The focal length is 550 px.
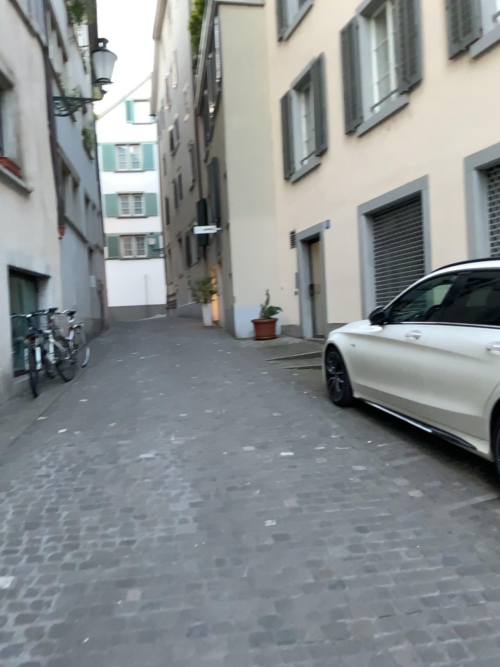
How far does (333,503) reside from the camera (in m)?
3.34

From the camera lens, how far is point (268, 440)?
4.63 meters

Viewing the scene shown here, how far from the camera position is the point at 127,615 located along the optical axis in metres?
2.28

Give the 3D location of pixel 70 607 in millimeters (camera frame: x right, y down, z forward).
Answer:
(-756, 1188, 2344)

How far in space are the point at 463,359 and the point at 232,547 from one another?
1920 millimetres

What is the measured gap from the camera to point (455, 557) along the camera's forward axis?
105 inches

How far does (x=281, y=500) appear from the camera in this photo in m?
3.40

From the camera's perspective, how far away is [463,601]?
2324mm

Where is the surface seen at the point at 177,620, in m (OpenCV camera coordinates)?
(-0.29, 1.19, 2.24)

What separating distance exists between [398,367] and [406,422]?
0.46 m

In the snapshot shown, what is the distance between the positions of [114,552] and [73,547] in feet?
0.78

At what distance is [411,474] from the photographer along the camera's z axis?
12.3 feet

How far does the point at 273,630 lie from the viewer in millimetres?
2172

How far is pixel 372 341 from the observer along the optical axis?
485 centimetres

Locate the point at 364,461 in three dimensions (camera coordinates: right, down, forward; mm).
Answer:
(843, 983, 4035)

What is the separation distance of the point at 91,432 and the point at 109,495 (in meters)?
1.52

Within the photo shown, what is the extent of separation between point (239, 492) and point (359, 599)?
4.24 ft
